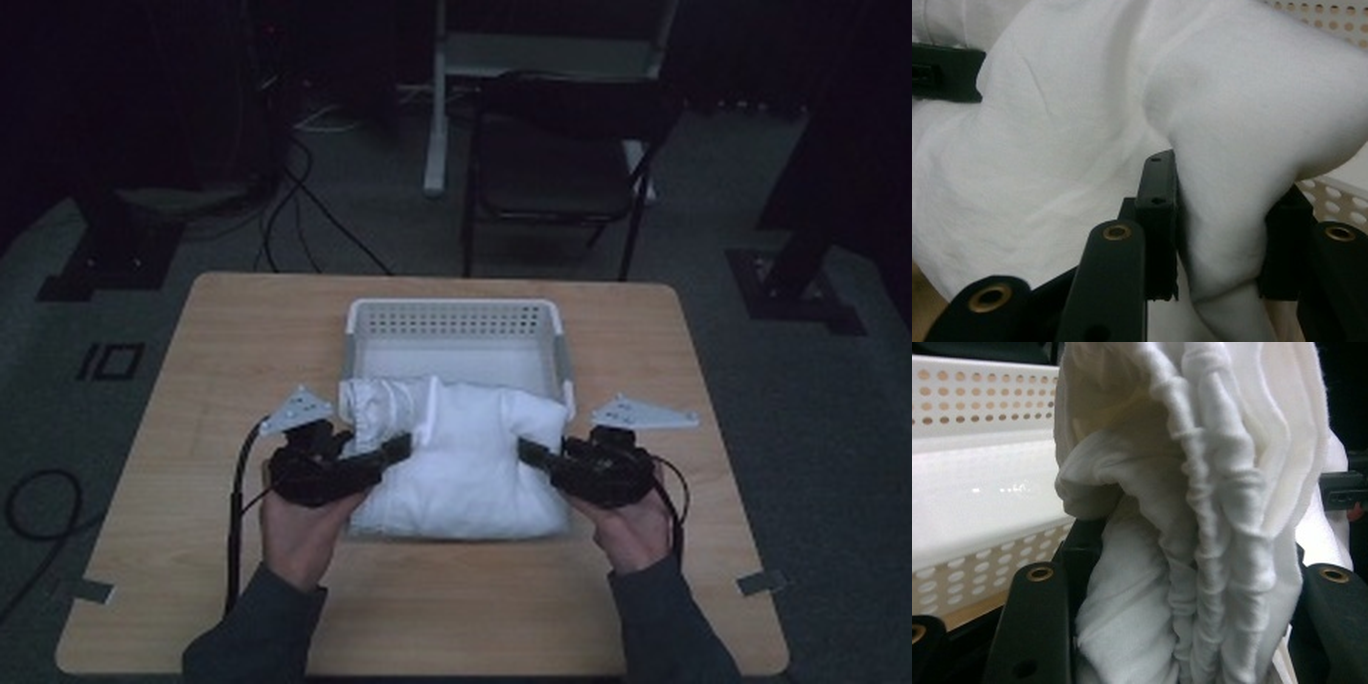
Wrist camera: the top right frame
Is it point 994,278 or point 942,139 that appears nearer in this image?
point 994,278

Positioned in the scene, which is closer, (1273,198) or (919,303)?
(1273,198)

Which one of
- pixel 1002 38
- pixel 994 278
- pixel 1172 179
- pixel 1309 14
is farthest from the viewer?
pixel 1309 14

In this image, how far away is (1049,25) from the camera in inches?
5.16

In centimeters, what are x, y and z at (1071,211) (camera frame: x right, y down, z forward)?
(-2.4, 1.4, 12.3)

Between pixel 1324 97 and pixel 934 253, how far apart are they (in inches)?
6.22

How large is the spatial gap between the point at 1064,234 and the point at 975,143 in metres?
0.06

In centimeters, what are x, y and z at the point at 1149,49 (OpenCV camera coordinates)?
(0.3, -3.7, 10.4)

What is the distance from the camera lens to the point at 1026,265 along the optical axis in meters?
0.12

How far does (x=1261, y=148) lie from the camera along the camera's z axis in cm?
7.6

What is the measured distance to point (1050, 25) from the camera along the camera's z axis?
0.428ft

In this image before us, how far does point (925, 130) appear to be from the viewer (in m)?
0.17

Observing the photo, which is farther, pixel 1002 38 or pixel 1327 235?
pixel 1002 38

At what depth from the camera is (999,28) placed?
0.16 metres

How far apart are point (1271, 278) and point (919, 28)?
0.593 ft

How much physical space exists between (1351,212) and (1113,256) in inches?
6.79

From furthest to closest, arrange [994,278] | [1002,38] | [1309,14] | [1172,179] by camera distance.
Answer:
[1309,14] → [1002,38] → [1172,179] → [994,278]

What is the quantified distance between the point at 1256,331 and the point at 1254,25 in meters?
0.08

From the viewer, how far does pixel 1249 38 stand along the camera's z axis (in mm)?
84

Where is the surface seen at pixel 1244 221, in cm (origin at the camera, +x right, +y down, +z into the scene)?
(2.5, 1.2, 7.7)

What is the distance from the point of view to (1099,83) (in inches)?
4.46

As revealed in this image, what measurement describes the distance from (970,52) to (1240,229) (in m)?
0.15

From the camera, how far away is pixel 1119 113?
11.5cm
